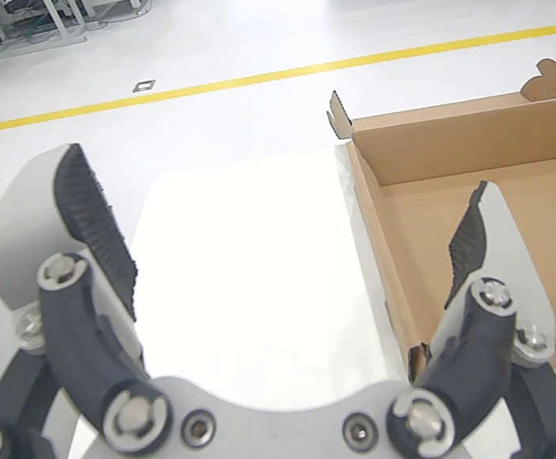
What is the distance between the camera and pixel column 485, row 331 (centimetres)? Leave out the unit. 7.9
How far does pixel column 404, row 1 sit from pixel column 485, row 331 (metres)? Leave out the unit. 2.860
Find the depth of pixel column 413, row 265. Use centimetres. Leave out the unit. 34.2
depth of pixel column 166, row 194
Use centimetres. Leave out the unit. 46.3
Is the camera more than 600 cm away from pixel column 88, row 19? no
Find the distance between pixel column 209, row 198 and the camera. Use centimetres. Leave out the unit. 44.5
